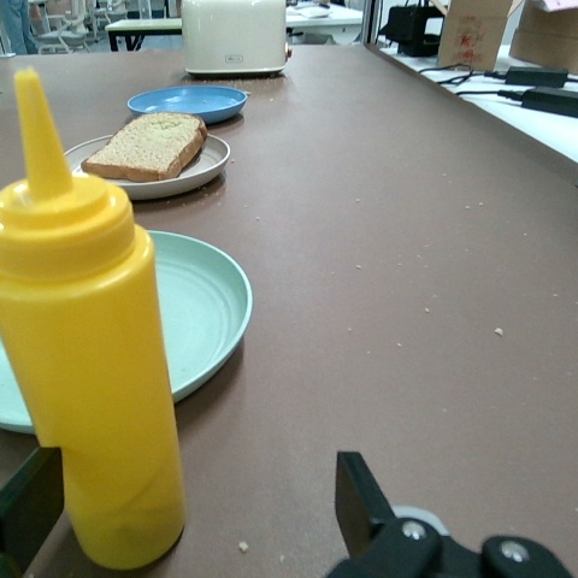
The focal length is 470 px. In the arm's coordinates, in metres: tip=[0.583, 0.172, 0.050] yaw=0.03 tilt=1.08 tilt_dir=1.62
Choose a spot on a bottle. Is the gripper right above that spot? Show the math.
Bottle: at (66, 277)
Where the gripper would land: (214, 541)
Offset right in the image ≈ -0.025 m
Offset up in the image ≈ -0.007 m (as if seen from straight overhead; perspective puts the point's pixel above the landing spot)
Image right, in the arm's axes = (cos(yaw), sin(yaw)) = (cos(0.03), sin(0.03)) = (1.000, 0.030)
Image up, in the arm's axes = (-sin(yaw), cos(yaw)) = (-0.030, 1.000)
Move = offset right × image right + offset up × image up = -0.025 × (1.000, 0.030) + (-0.007) × (-0.030, 1.000) = (-0.025, -0.008) m
Goal = tip + move = (0.583, 0.172) + (-0.025, -0.008) = (0.558, 0.164) m
Distance to move = √((-0.025)² + (-0.008)²) = 0.026 m
Lined up (within 0.02 m)? 0.026 ≥ 0.02, so no
